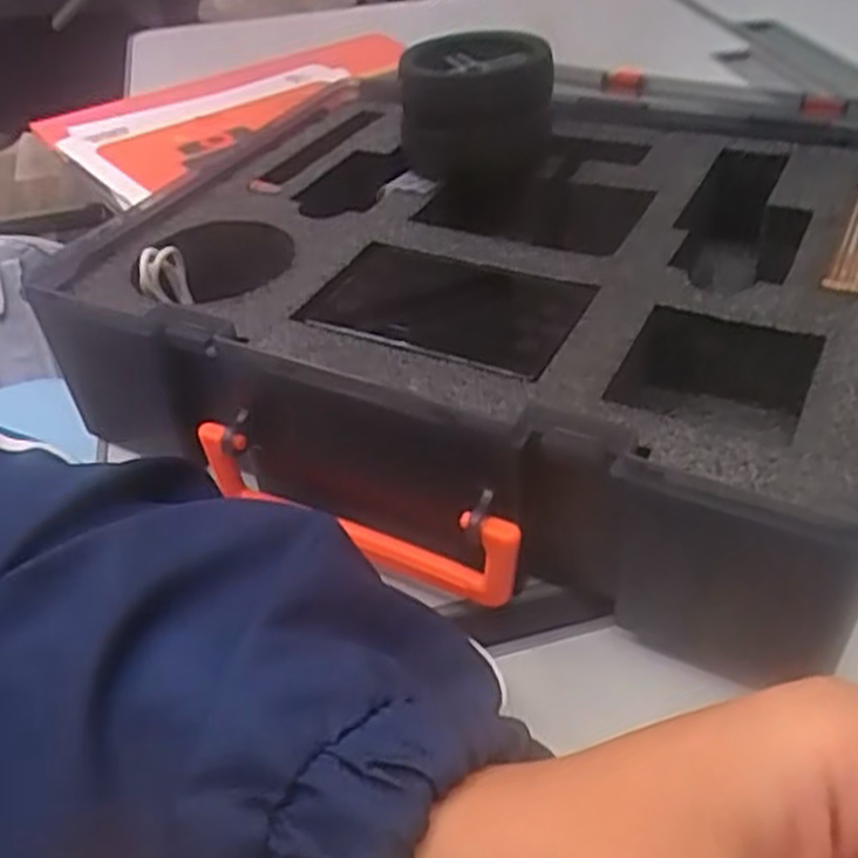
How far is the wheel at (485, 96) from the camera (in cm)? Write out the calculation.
Opposite edges: (400, 102), (552, 102)
Physical span ~ 6.6 cm
Span in pixels = 552 - 400 = 152 px
Focal length ~ 860 px
Depth = focal length * physical span / span in pixels = 860 * 6.6 / 152 = 37.3 cm
